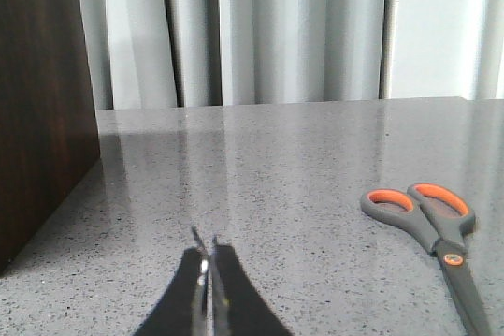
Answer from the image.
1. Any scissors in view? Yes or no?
yes
